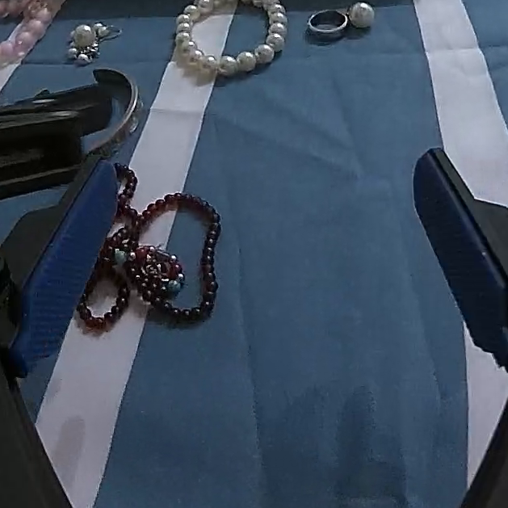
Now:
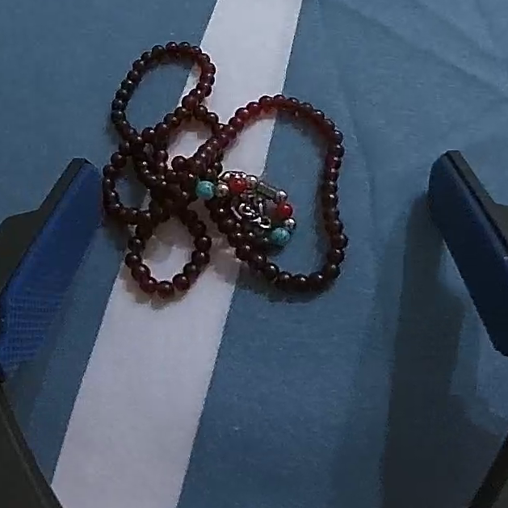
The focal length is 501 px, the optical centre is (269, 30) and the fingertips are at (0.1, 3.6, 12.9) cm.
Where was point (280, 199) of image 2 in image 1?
[173, 261]
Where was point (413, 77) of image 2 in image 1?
[279, 170]
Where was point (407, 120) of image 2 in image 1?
[271, 203]
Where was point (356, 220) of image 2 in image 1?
[228, 273]
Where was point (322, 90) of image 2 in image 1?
[210, 187]
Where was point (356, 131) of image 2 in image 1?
[232, 213]
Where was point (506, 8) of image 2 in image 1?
[367, 103]
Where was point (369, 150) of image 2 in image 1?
[240, 226]
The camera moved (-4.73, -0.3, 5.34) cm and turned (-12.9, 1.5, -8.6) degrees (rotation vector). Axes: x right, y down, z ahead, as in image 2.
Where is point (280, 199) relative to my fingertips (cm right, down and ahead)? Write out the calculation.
Match in image 1: (173, 261)
Lens distortion: too large to triangulate
Estimated depth: about 11.0 cm
Right of the camera: about 0.3 cm
Down from the camera: about 3.9 cm
From the fingertips = (right, down, depth) - fingertips = (0.3, 3.9, 11.0) - (0.1, 3.6, 12.9) = (0.2, 0.3, -1.9) cm
If I closed now, would that point be between the fingertips? yes
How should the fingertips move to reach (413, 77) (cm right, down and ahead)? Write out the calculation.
Match in image 1: (279, 170)
Lens distortion: small
With the camera's turn undone = (279, 170) rotated by (12.9, -1.5, 8.6) degrees = (254, 53)
Disparity in x = 254 - 413 = -159 px
Pixels from centre = 254 - 269 = -15 px
Depth = (focal length * move right - pixels from centre * move ahead) / disparity = (501 * (-4.73) - (-15) * 5.34) / (-159) = (-2369.73 - (-80.1)) / (-159) = -2289.63 / (-159) = 14.4 cm
Right of the camera: about 4.3 cm
Down from the camera: about 1.4 cm
From the fingertips = (right, down, depth) - fingertips = (4.3, 1.4, 14.4) - (0.1, 3.6, 12.9) = (4.2, -2.2, 1.5) cm
If I closed now, would that point be between the fingertips? no
